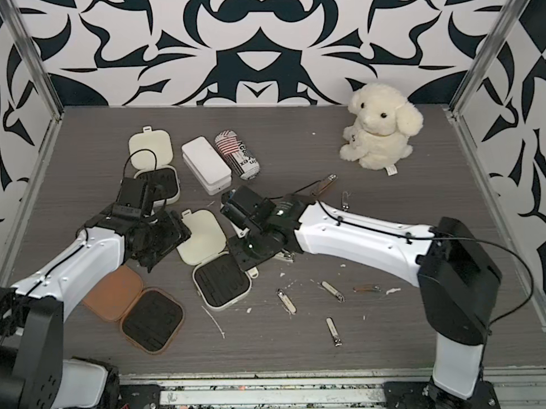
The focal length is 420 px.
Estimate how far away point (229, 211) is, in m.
0.697
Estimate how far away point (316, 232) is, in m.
0.584
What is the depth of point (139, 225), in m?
0.676
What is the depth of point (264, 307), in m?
0.876
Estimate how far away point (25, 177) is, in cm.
113.0
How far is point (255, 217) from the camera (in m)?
0.673
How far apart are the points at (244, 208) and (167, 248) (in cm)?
21.5
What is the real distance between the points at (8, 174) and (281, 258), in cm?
69.0
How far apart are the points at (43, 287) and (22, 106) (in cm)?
76.3
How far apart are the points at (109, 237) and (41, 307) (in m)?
0.174
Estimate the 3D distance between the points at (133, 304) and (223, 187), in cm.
33.8
